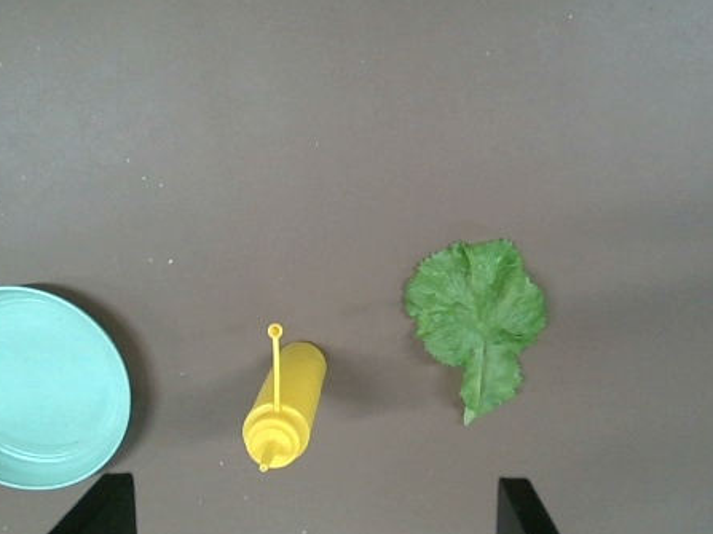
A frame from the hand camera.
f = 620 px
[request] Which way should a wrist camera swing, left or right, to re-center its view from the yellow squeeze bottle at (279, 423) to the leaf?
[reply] right
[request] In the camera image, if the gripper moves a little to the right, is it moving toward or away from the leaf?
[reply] toward
